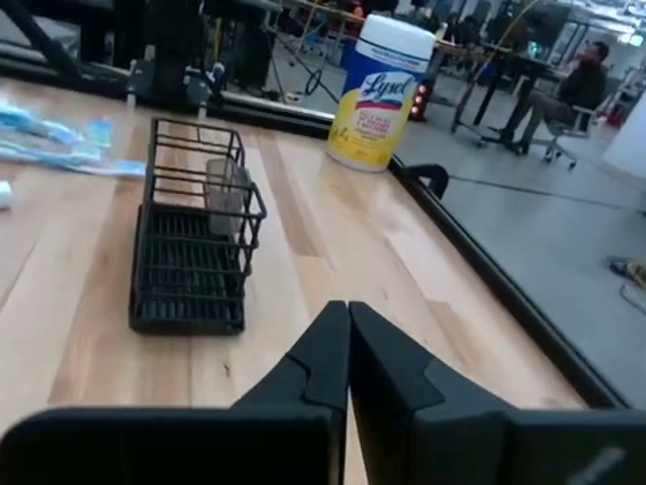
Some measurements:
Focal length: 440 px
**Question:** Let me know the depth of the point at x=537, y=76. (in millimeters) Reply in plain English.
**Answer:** The distance from the camera to the point at x=537, y=76 is 4942mm.

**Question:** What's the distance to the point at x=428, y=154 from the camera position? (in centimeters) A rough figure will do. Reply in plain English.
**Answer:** The range from the camera to the point at x=428, y=154 is 431cm.

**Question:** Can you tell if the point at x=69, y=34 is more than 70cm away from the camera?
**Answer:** Yes.

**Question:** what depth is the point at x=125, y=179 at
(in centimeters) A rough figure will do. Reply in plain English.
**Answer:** Relative to the camera, the point at x=125, y=179 sits at a depth of 46cm.

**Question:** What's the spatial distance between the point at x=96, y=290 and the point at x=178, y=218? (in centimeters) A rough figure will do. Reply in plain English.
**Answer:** Taking depth into account, the point at x=96, y=290 and the point at x=178, y=218 are 11cm apart.

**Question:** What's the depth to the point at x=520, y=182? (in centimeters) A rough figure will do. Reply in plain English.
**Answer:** The camera is separated from the point at x=520, y=182 by 434cm.

